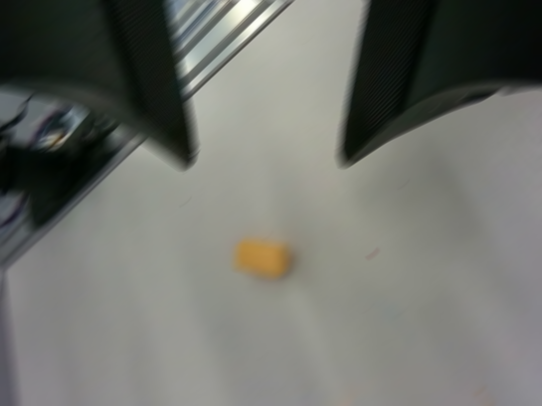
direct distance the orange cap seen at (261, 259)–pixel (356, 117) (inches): 5.8
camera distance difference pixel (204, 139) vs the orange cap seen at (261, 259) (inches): 2.6
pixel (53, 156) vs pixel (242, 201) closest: pixel (242, 201)
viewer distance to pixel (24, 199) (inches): 19.8
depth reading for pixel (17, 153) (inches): 14.5
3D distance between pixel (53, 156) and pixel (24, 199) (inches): 6.1
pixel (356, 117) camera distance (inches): 4.8
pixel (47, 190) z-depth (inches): 15.8
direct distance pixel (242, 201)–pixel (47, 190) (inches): 10.9
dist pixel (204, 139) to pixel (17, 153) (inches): 9.0
